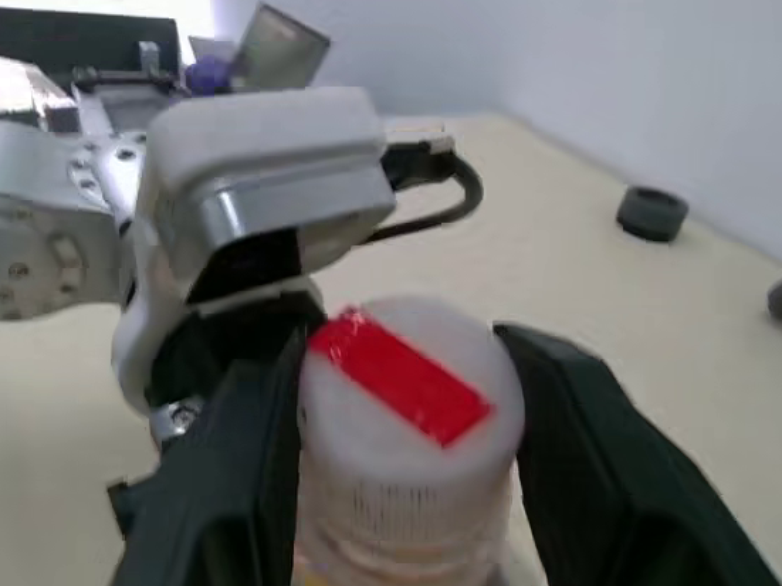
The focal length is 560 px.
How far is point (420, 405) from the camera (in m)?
0.083
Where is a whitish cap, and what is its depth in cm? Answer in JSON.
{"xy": [410, 383], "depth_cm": 8.5}
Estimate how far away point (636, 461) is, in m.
0.063
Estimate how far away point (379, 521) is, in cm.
8.3
